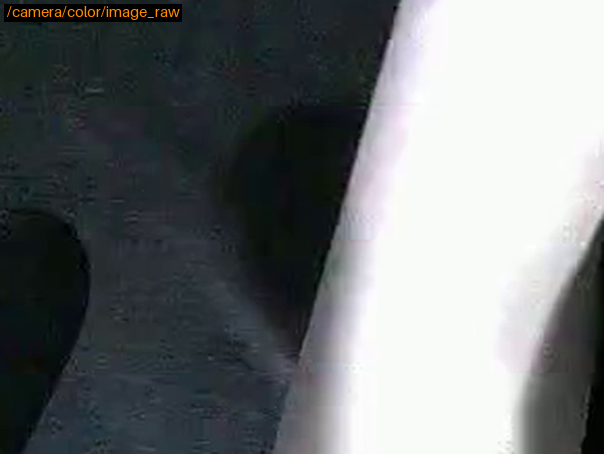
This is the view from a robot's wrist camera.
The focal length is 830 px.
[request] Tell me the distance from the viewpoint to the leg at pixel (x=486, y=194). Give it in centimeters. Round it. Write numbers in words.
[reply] nine centimetres
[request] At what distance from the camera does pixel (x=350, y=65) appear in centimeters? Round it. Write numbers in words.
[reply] fifteen centimetres
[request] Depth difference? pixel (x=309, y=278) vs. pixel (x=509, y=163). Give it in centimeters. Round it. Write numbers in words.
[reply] five centimetres
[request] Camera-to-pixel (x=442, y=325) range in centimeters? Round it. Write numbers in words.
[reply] nine centimetres
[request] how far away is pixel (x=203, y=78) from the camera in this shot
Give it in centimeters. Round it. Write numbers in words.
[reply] fifteen centimetres
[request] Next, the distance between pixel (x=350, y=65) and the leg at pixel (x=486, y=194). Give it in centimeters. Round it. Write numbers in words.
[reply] six centimetres
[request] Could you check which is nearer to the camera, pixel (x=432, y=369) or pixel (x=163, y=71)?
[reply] pixel (x=432, y=369)
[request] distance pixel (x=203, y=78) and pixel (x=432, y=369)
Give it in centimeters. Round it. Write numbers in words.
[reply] eight centimetres
